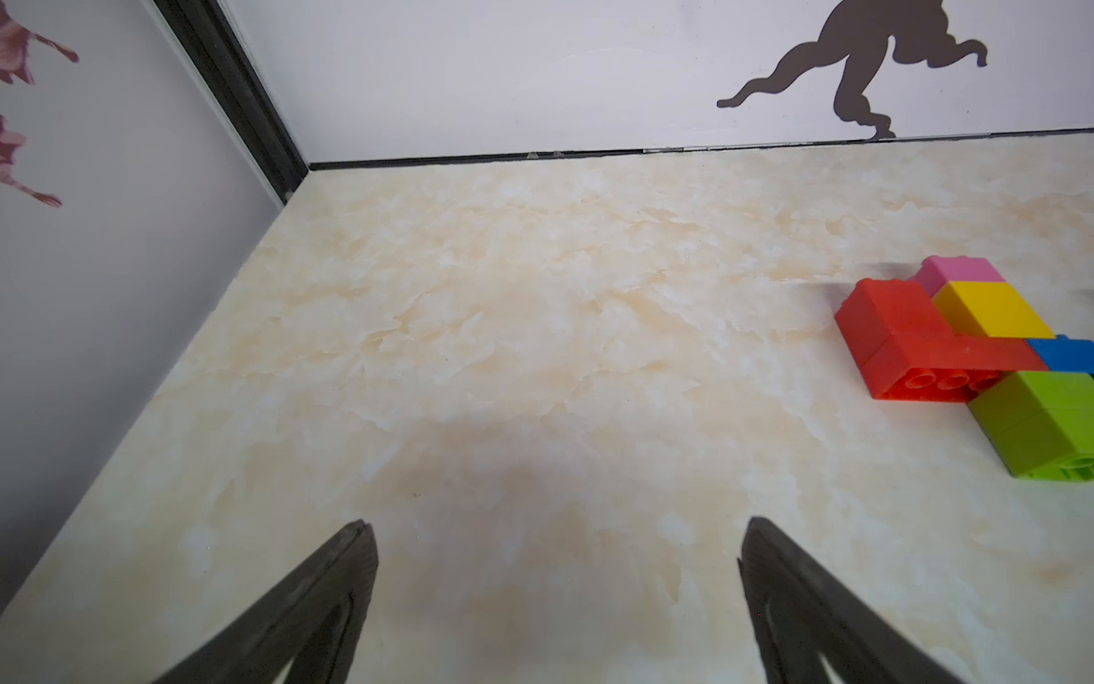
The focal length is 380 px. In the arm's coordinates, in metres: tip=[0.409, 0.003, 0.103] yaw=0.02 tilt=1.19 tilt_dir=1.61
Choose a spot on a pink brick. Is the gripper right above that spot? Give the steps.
Pink brick: pixel (963, 269)
Going straight down, the gripper lands at: (563, 605)
Gap right in the picture ≈ 0.243 m
Gap up in the picture ≈ 0.150 m
Picture right, in the arm's axes = (cos(yaw), sin(yaw)) = (cos(0.02), sin(0.02)) = (1.000, 0.020)
Picture up, in the arm's axes = (-sin(yaw), cos(yaw)) = (-0.020, 1.000)
Move = gap right * picture right + gap up * picture up = 0.243 * (1.000, 0.020) + 0.150 * (-0.020, 1.000) = (0.240, 0.155) m
Goal = tip + move = (0.409, 0.003) + (0.240, 0.155) = (0.649, 0.158) m
Length of the move = sqrt(0.240^2 + 0.155^2) = 0.286 m
Lined up (within 0.02 m)? 0.286 >= 0.02, so no
